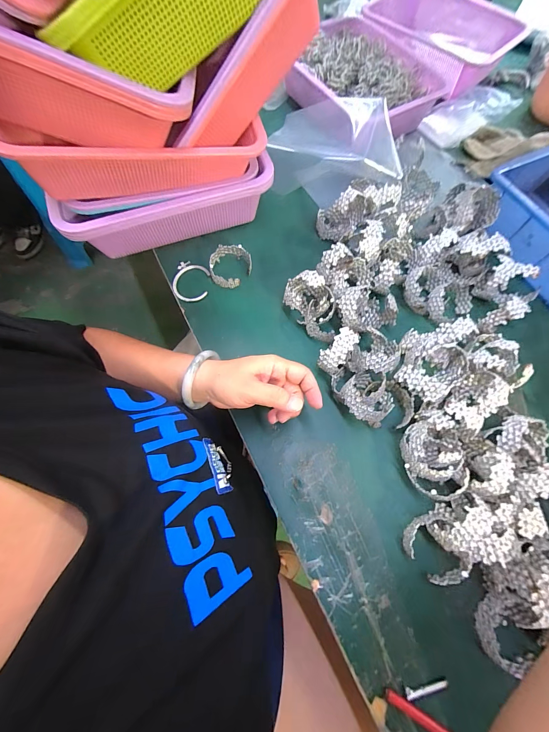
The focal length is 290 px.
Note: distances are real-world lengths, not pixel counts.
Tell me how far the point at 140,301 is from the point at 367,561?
1310mm

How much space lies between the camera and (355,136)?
48.2 centimetres

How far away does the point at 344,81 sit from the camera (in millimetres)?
516

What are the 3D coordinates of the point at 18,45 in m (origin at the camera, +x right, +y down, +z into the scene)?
(-0.199, -0.249, 0.221)

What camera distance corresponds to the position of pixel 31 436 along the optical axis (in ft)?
0.56

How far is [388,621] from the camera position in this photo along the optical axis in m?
0.29

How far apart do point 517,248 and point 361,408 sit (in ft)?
1.22

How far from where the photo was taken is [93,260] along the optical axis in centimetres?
126.9

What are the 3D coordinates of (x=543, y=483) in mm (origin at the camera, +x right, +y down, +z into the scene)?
(270, 118, 287)

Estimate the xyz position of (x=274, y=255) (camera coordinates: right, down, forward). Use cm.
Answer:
(0.0, -17.7, 45.9)

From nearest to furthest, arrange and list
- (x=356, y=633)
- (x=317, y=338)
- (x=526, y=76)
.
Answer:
1. (x=356, y=633)
2. (x=317, y=338)
3. (x=526, y=76)

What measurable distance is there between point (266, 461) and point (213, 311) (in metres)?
0.23

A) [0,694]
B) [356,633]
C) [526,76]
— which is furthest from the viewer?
[526,76]

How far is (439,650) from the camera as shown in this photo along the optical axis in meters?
0.28

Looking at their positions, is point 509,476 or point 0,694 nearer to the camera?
point 0,694

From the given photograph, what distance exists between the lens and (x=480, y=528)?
0.27 metres

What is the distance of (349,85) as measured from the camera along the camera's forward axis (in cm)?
52.0

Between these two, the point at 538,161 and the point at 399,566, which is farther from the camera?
the point at 538,161

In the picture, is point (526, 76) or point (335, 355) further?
point (526, 76)

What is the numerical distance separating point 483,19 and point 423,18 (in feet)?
0.43

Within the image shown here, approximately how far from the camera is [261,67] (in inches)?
12.53

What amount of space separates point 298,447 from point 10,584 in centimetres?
26.8

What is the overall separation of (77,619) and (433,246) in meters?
0.52
